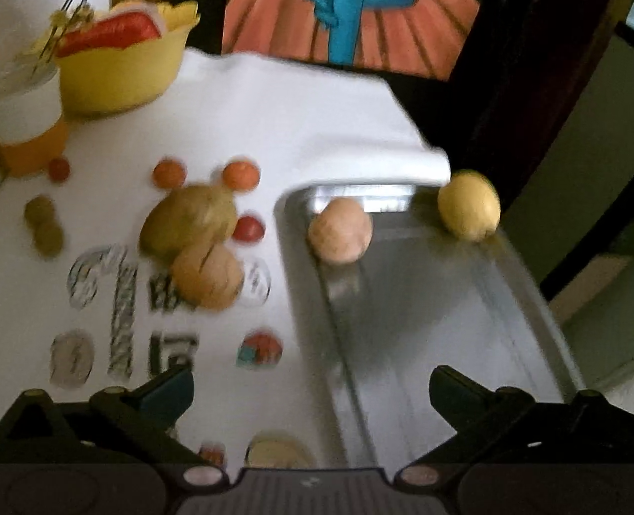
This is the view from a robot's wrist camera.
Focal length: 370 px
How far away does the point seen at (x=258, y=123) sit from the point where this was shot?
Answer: It's 39.8 centimetres away.
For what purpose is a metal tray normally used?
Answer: A metal tray is normally used for holding, carrying or baking food.
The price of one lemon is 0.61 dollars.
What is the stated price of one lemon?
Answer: The stated price of one lemon is 0.61 dollars.
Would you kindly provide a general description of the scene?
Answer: A gripper is positioned above a table covered with a white printed cloth, on which several round, fruit-like items rest. A metal tray holding two round items lies to the right, and a yellow container stands at the upper left. A colourful picture is partly visible in the background.
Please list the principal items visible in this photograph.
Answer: Fruit-like items, metal tray, yellow container, white cloth, gripper.
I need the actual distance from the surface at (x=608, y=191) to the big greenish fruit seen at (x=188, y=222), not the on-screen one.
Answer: roughly 77.8 centimetres
